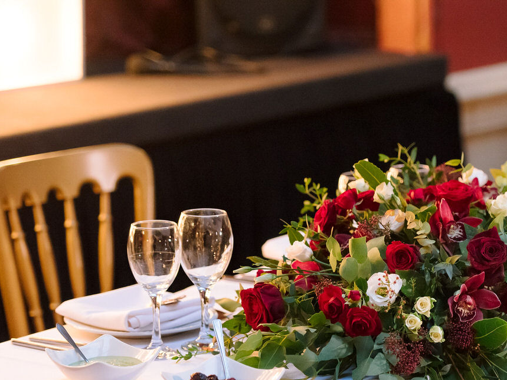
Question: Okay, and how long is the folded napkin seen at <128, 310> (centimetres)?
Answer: That's around 20.5 cm.

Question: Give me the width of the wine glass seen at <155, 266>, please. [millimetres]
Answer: 64 mm or so.

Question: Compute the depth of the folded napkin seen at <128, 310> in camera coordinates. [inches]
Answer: 78.8 in, roughly.

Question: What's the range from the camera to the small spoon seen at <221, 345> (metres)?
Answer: Close to 1.740 m.

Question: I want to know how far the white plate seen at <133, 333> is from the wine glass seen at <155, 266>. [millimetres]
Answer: Close to 149 mm.

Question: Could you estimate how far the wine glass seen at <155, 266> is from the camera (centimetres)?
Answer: Roughly 188.0 cm.

